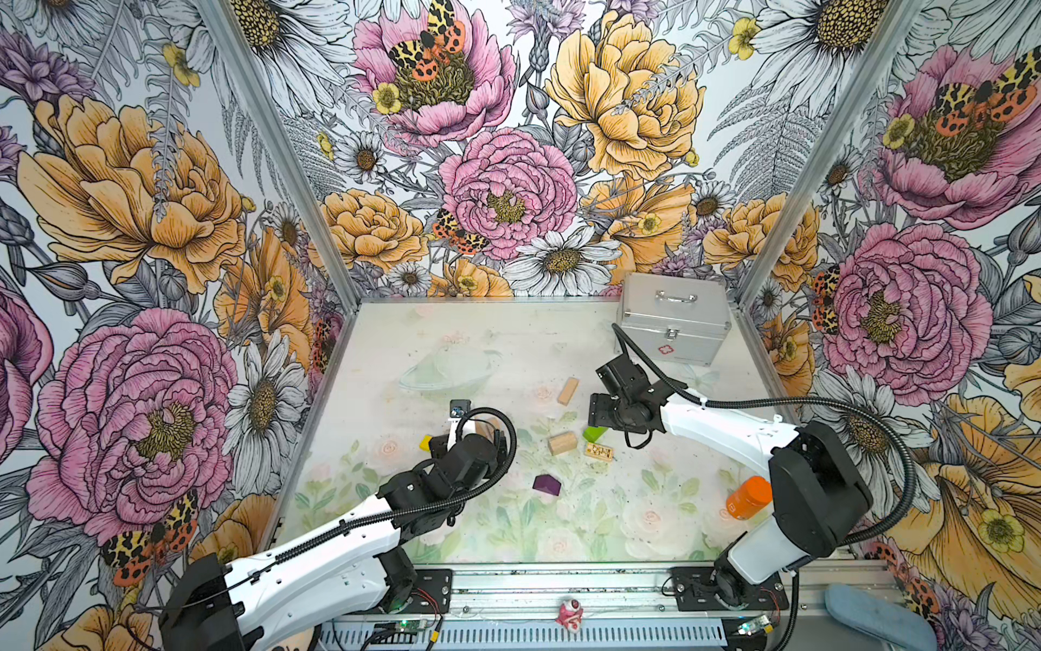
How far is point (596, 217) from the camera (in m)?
1.06
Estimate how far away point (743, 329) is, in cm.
119.7
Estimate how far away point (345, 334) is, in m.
1.22
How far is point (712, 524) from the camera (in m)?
0.84
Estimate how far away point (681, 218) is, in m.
1.07
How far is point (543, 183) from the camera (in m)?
1.00
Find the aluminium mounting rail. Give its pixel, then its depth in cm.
(792, 612), 70.7 cm
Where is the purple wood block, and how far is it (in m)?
(548, 484), 0.877 m
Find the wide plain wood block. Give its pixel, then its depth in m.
(560, 441), 0.920 m
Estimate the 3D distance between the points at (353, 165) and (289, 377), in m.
0.51
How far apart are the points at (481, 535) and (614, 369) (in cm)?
42.8
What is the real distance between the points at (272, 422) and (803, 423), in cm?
124.6
